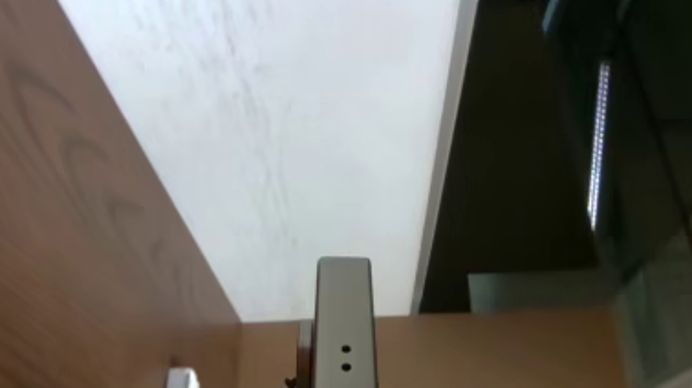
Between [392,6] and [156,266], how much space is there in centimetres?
43.9

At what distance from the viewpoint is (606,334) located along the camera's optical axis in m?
1.141

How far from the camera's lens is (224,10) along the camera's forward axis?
544mm

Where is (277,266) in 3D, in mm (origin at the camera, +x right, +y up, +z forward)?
(-119, -126, 1032)

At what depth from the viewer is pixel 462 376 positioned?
1132mm

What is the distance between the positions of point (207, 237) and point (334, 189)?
246mm

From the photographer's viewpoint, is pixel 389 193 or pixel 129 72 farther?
pixel 389 193

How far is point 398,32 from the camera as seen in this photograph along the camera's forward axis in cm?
56.6

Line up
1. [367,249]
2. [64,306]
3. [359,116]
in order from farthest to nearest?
[367,249], [359,116], [64,306]

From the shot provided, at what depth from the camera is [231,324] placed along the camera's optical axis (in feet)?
3.877

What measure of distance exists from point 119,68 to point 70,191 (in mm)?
143

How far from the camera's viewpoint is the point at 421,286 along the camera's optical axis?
3.640 feet

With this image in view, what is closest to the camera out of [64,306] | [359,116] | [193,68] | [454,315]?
[64,306]

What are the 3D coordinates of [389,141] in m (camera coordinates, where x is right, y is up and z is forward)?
(0.052, 0.062, 0.716)

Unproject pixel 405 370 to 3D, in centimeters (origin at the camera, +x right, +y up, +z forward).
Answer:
(11.7, -34.6, 115.2)

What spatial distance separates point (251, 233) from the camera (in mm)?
920

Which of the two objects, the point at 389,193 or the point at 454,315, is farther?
the point at 454,315

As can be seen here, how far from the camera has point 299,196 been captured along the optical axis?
2.713ft

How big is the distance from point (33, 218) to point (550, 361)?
962 millimetres

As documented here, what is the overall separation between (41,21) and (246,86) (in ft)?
0.661

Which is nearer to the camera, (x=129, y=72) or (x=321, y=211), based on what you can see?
(x=129, y=72)

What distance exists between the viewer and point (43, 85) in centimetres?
49.6
